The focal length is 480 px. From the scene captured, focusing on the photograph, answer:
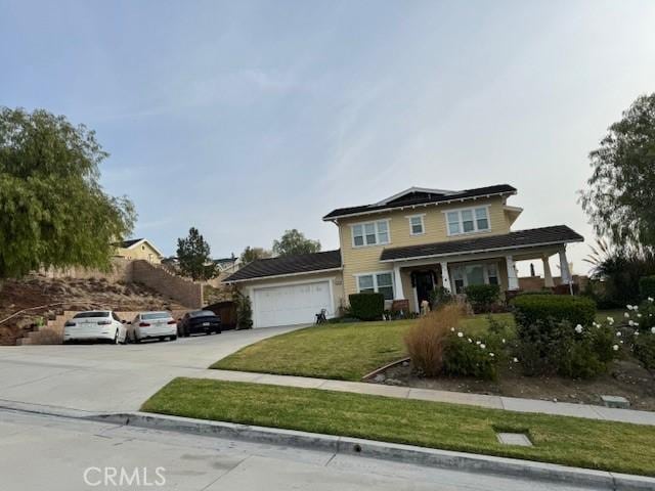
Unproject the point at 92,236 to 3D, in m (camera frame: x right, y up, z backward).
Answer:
(-9.42, 0.35, -19.25)

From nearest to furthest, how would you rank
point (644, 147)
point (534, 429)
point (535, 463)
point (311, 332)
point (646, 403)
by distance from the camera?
point (535, 463)
point (534, 429)
point (646, 403)
point (311, 332)
point (644, 147)

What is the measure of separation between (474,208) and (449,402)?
1892cm

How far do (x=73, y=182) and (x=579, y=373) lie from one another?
1812 cm

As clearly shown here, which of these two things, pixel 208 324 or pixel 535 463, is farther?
pixel 208 324

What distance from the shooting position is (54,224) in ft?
56.5

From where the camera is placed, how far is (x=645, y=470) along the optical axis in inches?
209

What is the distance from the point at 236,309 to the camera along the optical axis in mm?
28812

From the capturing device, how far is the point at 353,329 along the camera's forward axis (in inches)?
700

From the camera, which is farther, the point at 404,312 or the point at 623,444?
the point at 404,312

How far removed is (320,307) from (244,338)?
30.0ft

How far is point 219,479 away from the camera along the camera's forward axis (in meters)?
4.86

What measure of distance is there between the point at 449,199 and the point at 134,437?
21.9m

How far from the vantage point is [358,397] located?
8.30 metres

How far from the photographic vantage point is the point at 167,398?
802cm

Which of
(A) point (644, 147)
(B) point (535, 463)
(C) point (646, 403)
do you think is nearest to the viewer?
(B) point (535, 463)

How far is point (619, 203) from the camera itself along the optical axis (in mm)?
23562

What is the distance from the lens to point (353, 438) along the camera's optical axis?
6176mm

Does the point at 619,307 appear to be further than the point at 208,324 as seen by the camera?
No

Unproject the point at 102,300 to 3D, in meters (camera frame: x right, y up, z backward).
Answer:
(-12.92, -3.15, -27.61)

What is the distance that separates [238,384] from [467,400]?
4.25 m

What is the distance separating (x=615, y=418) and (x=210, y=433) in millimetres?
6269

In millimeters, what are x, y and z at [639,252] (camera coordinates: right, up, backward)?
(14141, -302, -21781)
